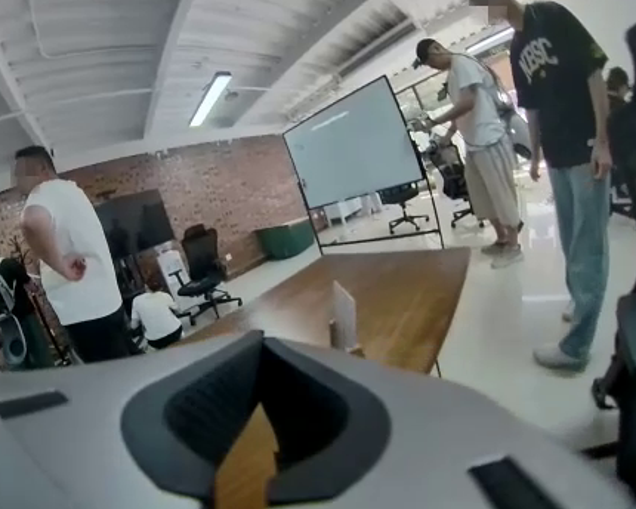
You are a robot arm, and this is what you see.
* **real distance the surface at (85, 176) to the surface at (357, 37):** 4.7 metres
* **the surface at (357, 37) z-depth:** 2.5 metres
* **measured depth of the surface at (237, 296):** 2.9 metres
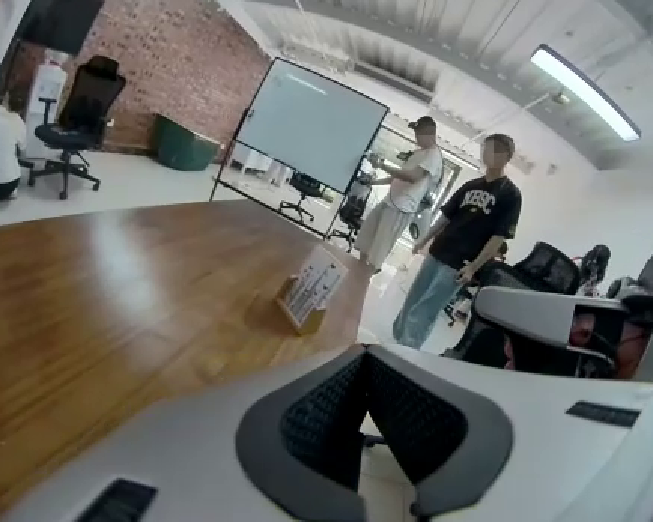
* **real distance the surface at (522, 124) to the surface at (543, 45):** 2.2 metres
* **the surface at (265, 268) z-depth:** 0.6 metres
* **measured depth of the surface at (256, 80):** 3.8 metres
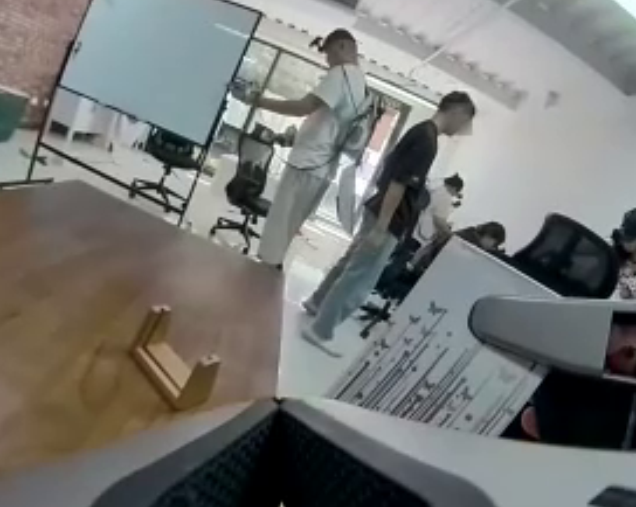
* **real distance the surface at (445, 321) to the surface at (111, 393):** 0.3 metres
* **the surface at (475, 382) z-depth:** 0.2 metres
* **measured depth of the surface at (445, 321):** 0.2 metres
